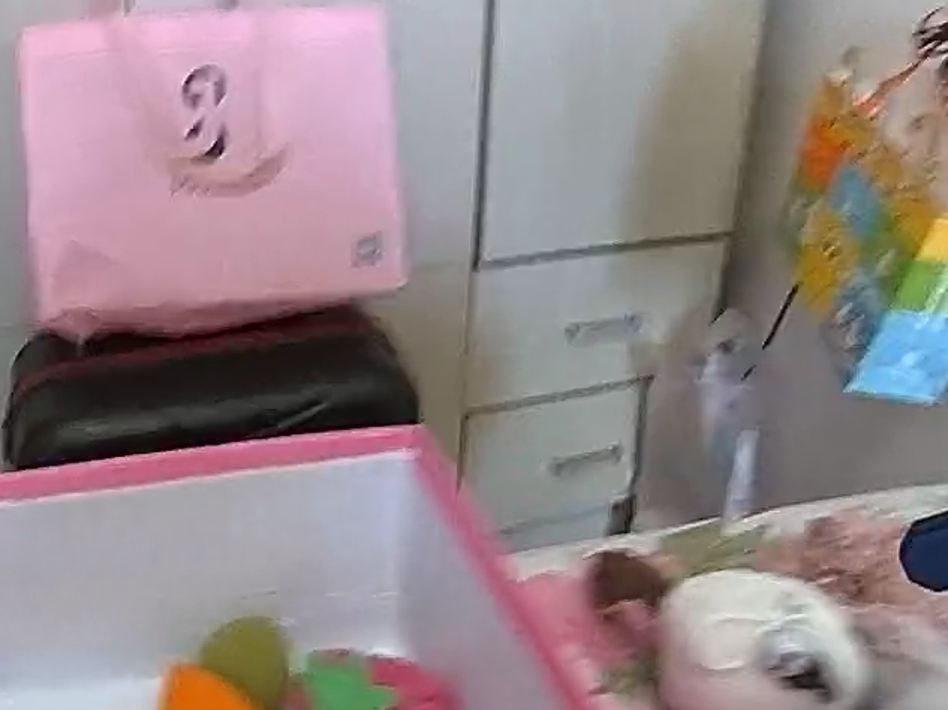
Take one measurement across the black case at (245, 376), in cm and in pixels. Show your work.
Actual size: about 34.5 cm
Endpoints: (8, 404), (400, 358)
Size in pixels = sqrt((400 - 8)^2 + (404 - 358)^2) = 395 px
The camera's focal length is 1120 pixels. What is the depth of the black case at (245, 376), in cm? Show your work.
Distance = focal length * actual size / size in pixels = 1120 * 34.5 / 395 = 97.8 cm
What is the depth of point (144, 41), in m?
0.863
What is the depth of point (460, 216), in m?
1.147
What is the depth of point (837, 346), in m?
0.962
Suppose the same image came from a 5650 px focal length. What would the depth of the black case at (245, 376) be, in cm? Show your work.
Distance = focal length * actual size / size in pixels = 5650 * 34.5 / 395 = 493.5 cm
